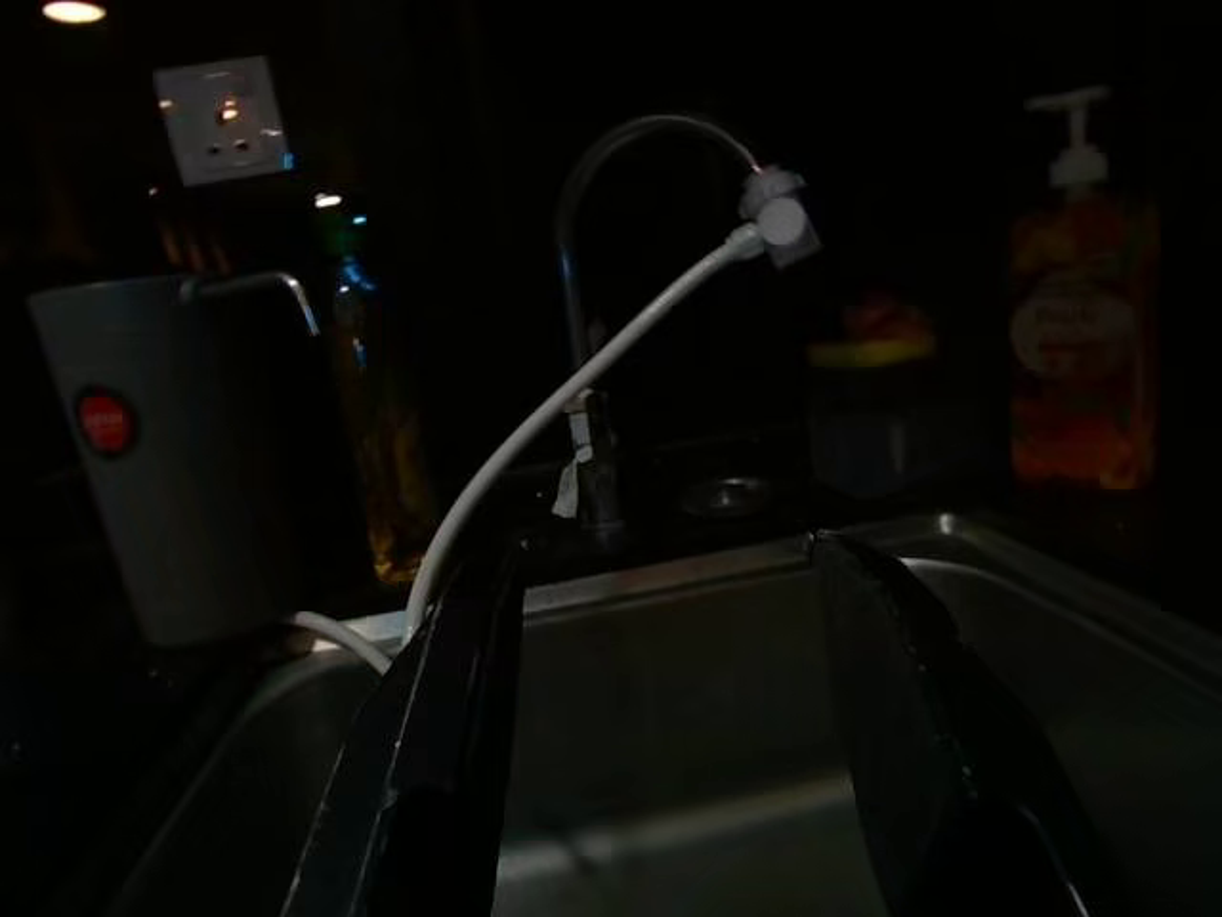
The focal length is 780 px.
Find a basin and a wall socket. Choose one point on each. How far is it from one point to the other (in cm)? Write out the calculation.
Basin: at (680, 784), depth ≈ 59.3 cm
Wall socket: at (218, 106), depth ≈ 58.4 cm
Offset in the image plane ≈ 62.1 cm
Depth offset = 59.3 - 58.4 = 0.9 cm
Distance = √(offset in the image plane² + depth offset²) = √(62.1² + 0.9²) = 62.1 cm
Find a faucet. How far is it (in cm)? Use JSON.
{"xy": [592, 476], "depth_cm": 58.3}
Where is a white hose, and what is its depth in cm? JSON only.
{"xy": [745, 243], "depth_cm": 48.6}
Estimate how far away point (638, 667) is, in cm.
57.3
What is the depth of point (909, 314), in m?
0.593
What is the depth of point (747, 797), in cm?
59.2
